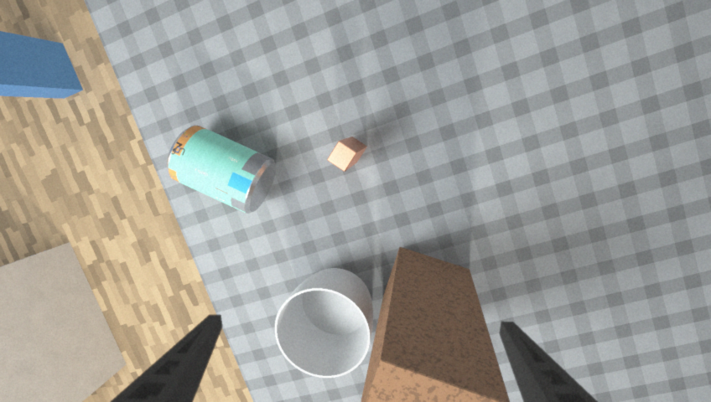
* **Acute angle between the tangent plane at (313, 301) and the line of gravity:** 90°
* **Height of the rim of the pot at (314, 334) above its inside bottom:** 8.3 centimetres
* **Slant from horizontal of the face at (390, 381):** 0°
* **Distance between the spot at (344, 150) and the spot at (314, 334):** 27.0 centimetres
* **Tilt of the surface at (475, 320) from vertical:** 0°
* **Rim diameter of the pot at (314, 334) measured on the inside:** 10.9 centimetres
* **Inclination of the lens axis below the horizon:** 75°
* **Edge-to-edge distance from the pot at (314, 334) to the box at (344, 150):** 13.6 centimetres
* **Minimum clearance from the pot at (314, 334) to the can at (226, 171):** 10.7 centimetres
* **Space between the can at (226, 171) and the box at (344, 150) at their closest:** 8.0 centimetres
